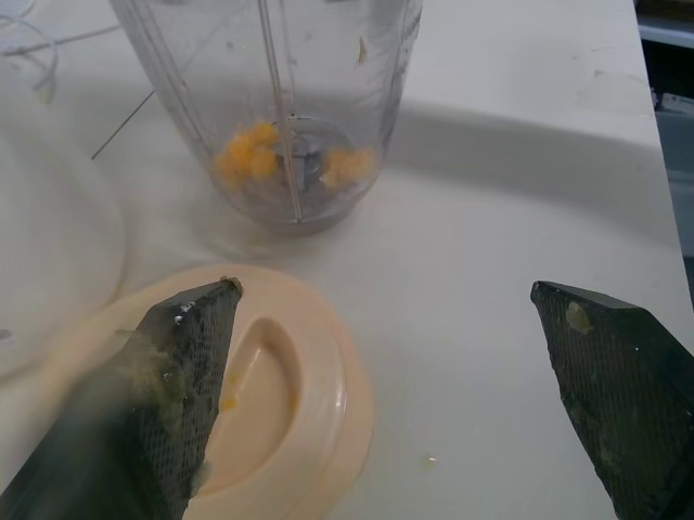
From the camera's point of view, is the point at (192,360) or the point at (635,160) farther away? the point at (635,160)
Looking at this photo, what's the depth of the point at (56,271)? 191mm
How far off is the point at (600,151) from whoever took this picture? 294mm
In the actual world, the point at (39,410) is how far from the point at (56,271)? 65mm
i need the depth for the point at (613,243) 246mm
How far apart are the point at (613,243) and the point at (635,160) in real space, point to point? 84mm
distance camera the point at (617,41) 379mm
